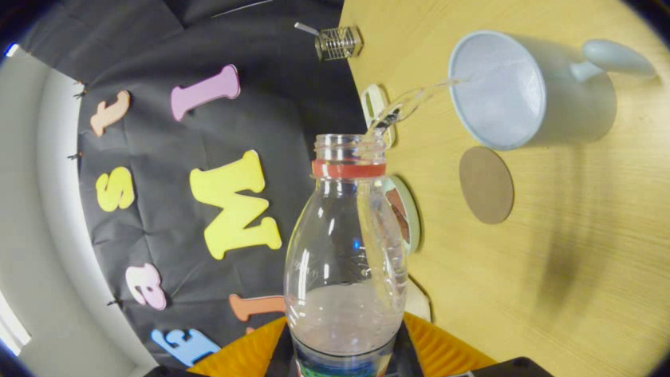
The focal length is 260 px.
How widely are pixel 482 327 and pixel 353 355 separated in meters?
0.300

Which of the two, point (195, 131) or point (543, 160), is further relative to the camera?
point (195, 131)

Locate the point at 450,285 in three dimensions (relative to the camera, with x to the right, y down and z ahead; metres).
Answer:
(0.190, 0.178, 0.370)

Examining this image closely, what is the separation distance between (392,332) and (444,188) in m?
0.292

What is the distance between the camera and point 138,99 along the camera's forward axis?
2.800 ft

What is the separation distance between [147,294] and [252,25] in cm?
139.5

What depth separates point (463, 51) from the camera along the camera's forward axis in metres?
0.116

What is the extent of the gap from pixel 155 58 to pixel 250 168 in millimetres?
837

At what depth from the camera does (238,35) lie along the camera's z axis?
0.828 meters

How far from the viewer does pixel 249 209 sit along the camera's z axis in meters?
0.832

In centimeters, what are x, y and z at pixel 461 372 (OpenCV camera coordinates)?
(4.8, 7.7, 6.5)

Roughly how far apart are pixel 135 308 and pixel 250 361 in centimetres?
135.4

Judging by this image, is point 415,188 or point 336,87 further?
point 336,87

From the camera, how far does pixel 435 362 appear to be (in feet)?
0.248

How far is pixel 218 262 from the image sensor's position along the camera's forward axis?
0.849 metres

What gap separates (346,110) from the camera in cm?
80.4

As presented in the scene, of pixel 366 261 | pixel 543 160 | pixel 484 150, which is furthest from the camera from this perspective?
pixel 484 150

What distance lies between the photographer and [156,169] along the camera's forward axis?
860 mm

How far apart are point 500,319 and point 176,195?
3.381 ft

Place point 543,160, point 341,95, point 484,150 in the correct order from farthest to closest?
point 341,95
point 484,150
point 543,160

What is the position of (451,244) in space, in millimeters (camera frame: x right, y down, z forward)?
(174, 93, 355)

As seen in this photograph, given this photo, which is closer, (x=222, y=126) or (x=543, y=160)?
(x=543, y=160)

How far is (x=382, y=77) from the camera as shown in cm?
47.2
